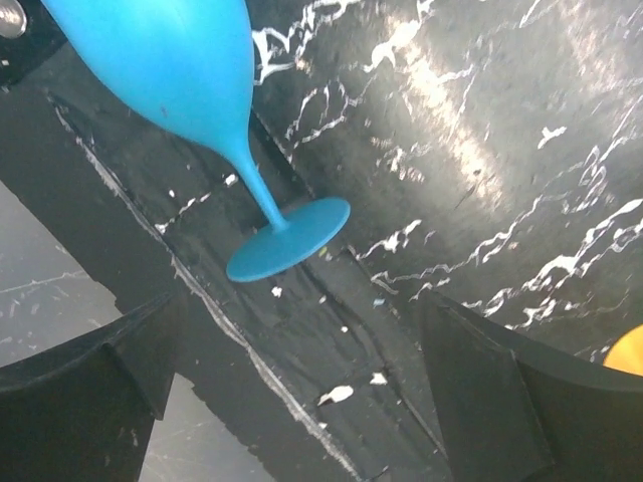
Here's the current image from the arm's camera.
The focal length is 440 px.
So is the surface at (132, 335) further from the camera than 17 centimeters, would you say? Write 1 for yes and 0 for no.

0

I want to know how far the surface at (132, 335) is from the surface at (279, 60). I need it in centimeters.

18.2 centimeters.

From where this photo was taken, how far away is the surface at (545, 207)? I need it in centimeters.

26.5 centimeters.

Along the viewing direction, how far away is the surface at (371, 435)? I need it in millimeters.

321 millimeters.

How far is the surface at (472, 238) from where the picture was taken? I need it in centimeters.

27.1 centimeters.

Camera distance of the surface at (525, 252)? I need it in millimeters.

275 millimeters.

